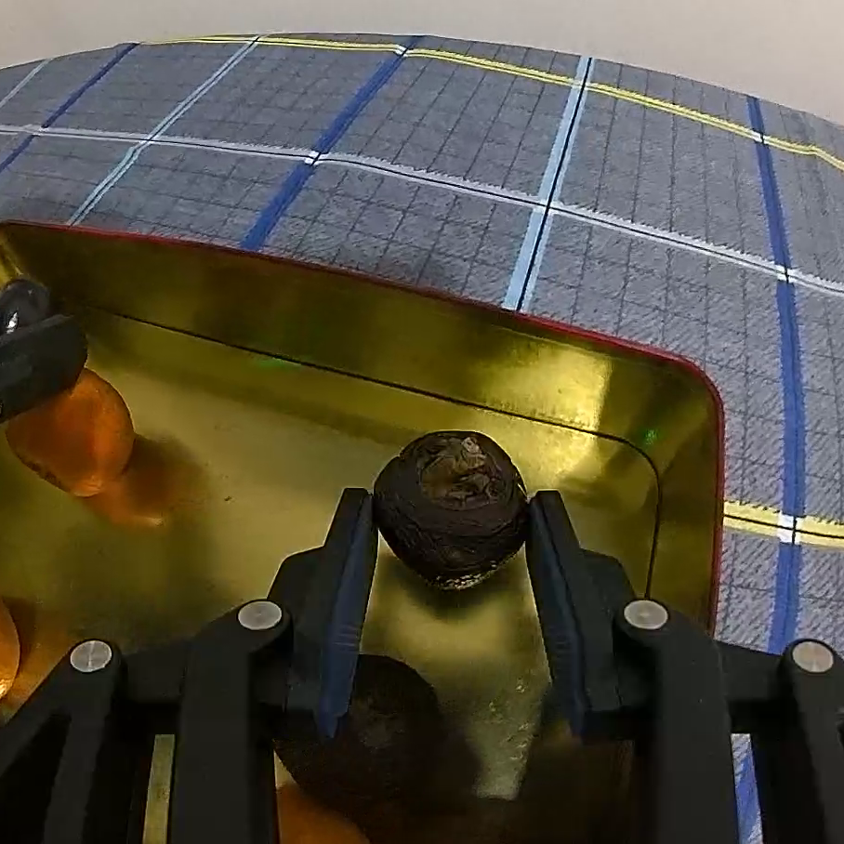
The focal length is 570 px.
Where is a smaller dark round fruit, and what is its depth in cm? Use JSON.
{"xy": [450, 500], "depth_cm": 11.3}
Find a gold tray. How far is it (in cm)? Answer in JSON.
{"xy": [284, 378], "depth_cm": 17.4}
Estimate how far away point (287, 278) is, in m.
0.142
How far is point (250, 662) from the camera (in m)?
0.066
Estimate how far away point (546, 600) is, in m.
0.091
